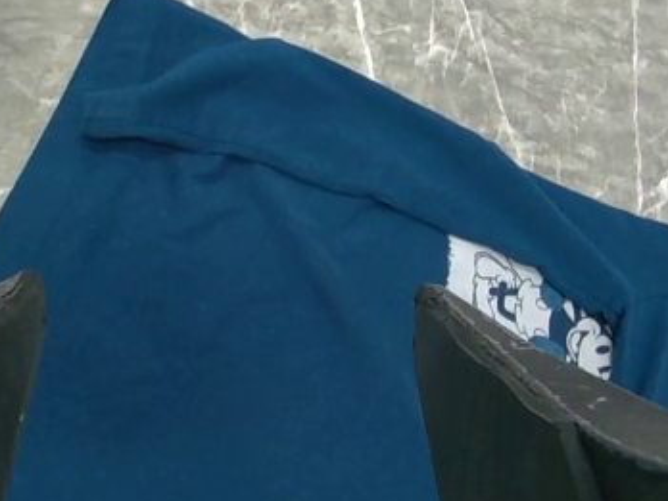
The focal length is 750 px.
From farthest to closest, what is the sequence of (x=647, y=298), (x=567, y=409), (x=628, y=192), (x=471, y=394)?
(x=628, y=192) → (x=647, y=298) → (x=471, y=394) → (x=567, y=409)

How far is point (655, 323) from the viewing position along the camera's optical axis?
1.788 ft

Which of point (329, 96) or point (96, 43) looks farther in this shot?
point (329, 96)

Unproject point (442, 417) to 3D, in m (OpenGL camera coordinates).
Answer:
(0.018, -0.029, -0.133)

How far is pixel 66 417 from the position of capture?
34.4cm

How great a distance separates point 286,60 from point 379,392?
0.203 m

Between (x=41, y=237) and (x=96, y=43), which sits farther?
(x=96, y=43)

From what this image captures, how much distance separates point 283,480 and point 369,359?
0.276 feet

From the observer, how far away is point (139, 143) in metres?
0.401

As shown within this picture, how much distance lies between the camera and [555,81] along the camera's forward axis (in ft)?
1.960

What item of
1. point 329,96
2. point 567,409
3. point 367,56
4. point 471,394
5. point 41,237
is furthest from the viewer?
point 367,56

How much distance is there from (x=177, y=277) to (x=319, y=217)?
9.6 cm

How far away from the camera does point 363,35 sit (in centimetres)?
51.8

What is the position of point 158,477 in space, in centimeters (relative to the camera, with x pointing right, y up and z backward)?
(-8.4, -10.8, -35.7)

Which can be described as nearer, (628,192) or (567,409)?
(567,409)

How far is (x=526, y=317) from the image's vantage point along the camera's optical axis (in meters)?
0.499

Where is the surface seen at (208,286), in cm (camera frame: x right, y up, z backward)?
(-6.7, -1.9, -39.9)

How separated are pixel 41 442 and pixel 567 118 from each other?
444mm

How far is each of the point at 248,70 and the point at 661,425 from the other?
0.380 meters

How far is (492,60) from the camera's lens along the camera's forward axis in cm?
57.2

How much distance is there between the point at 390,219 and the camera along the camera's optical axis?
470 millimetres

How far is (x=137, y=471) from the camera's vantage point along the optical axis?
0.353 m

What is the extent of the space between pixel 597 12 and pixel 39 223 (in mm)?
510
